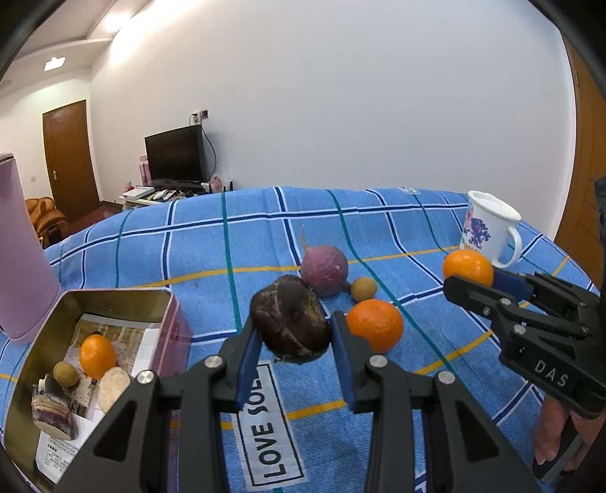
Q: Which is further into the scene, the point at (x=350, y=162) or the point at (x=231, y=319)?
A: The point at (x=350, y=162).
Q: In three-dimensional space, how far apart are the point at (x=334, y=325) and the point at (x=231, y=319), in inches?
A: Around 4.9 inches.
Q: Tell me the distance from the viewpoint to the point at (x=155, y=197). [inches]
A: Around 64.0 inches.
